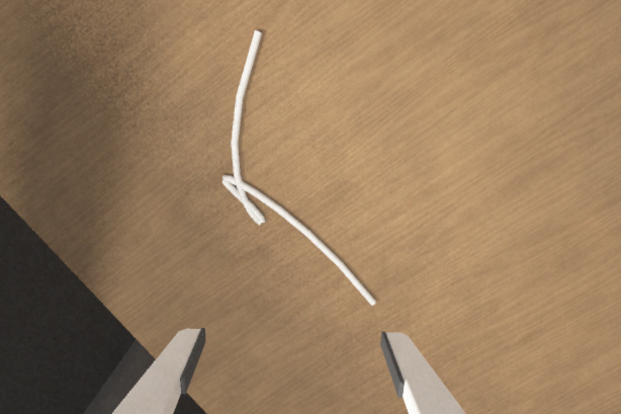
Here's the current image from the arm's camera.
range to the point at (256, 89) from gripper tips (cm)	30.1
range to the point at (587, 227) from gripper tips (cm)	42.1
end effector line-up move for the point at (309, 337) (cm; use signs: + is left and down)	[-1.4, 19.0]
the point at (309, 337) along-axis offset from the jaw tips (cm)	28.2
